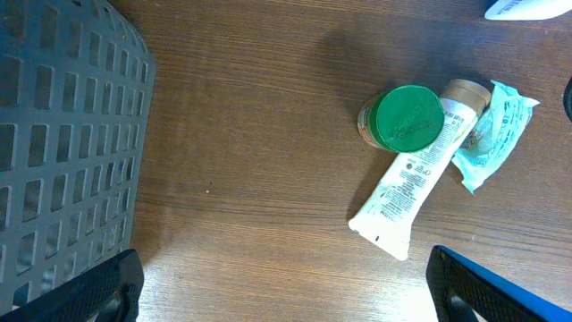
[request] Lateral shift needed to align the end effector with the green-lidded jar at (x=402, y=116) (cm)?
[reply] 11.0 cm right.
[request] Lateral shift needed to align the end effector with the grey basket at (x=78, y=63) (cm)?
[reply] 14.7 cm left.
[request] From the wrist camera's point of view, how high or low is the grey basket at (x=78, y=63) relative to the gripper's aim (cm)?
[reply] 4.5 cm up.
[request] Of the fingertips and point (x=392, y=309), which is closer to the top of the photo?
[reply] The fingertips.
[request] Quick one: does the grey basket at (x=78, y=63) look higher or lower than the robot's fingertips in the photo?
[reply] Higher.
